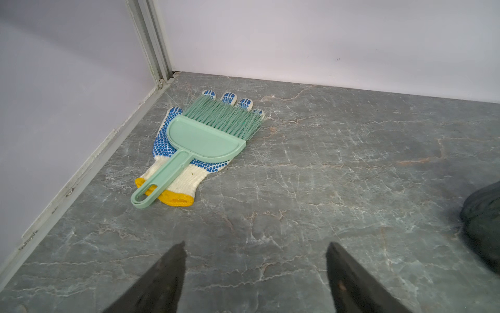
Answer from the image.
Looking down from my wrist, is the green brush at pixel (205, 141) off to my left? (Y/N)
Y
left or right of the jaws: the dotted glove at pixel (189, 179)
Left, I think.
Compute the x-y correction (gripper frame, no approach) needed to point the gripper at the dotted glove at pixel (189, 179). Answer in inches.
Move the gripper 3.0 inches left and 1.3 inches down.
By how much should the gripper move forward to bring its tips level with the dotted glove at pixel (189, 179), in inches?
Something like 4.6 inches.
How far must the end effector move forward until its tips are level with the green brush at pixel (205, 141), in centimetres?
Something like 16.5 centimetres.
